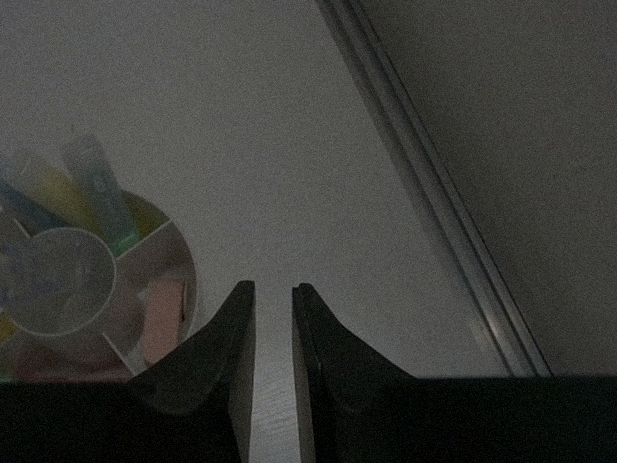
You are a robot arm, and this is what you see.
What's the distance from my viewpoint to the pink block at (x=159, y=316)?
319mm
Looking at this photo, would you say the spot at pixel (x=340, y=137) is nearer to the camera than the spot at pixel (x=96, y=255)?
no
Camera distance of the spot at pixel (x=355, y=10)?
571mm
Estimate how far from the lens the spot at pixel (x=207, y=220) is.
420mm
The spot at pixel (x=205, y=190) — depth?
431mm
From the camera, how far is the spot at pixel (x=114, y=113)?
453mm
